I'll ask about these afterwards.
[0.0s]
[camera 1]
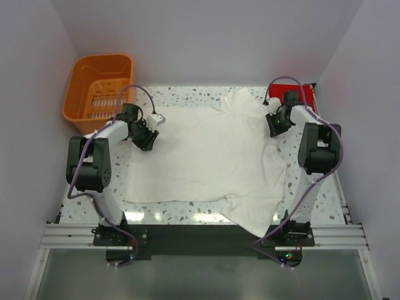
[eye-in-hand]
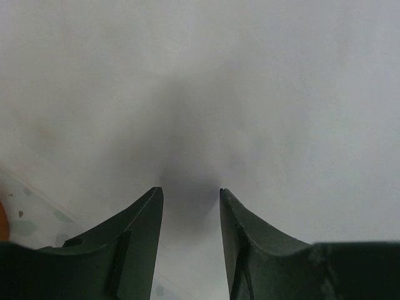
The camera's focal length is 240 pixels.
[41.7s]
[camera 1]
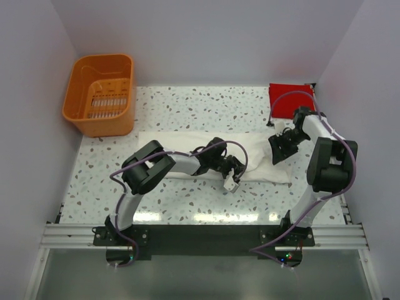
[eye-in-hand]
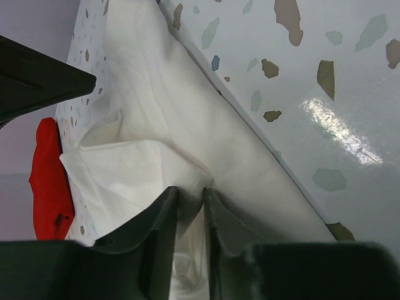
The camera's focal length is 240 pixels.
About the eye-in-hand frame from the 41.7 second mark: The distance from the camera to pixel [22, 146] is 55.8 cm.
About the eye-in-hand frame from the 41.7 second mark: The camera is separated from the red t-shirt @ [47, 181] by 40.2 cm.
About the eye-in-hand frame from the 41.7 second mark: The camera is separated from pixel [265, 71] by 13.1 cm.
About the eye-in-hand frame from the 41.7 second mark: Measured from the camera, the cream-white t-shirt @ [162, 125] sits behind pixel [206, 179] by 3.3 cm.
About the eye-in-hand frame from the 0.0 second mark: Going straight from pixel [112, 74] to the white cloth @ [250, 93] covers 8.0 cm.
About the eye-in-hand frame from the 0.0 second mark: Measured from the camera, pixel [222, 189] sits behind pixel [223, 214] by 2.8 cm.
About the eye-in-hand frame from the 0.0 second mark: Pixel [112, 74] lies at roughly 13.7 cm from the camera.
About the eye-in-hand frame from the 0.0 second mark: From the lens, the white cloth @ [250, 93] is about 14.3 cm away.
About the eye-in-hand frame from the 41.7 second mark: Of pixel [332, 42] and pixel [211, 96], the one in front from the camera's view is pixel [332, 42].
